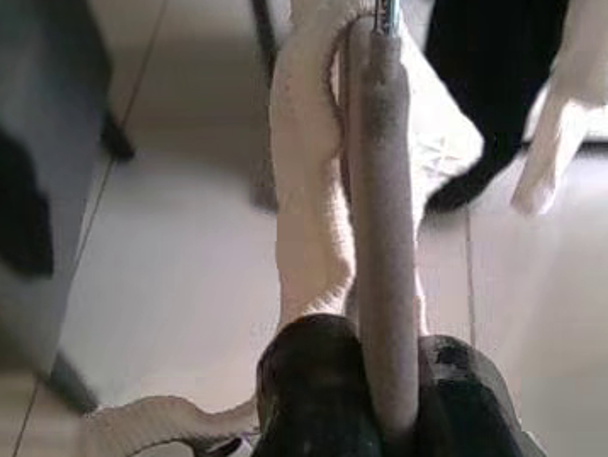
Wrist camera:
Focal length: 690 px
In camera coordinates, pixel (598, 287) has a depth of 85.0cm.
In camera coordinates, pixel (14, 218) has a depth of 60.4cm.
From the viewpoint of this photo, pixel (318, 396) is 6.6cm away.
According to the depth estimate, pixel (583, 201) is 92.6cm from the camera.
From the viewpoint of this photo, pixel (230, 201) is 98.7cm away.
